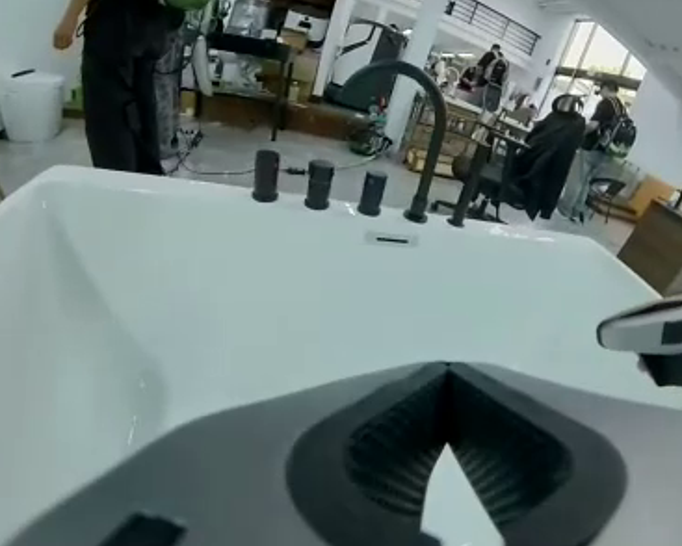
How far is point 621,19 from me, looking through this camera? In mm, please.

1305

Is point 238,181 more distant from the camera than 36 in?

yep

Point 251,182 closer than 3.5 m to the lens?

yep

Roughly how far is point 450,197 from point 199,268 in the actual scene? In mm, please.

1935

